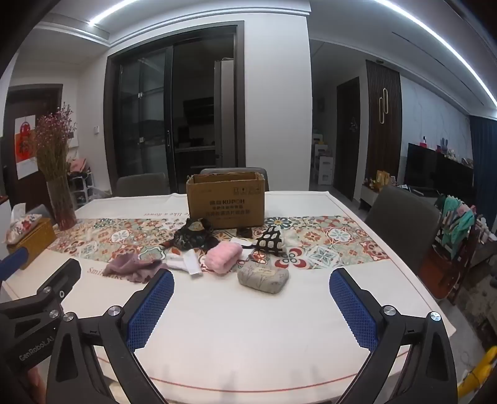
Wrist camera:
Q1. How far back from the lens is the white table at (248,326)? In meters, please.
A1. roughly 0.284 meters

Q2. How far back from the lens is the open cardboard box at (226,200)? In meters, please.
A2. roughly 0.559 meters

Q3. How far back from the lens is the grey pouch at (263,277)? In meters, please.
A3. roughly 0.357 meters

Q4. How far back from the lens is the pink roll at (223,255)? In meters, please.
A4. roughly 0.403 meters

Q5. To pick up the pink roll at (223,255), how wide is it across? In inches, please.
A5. roughly 2.4 inches

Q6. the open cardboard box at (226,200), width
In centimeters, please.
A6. roughly 23.0 centimeters

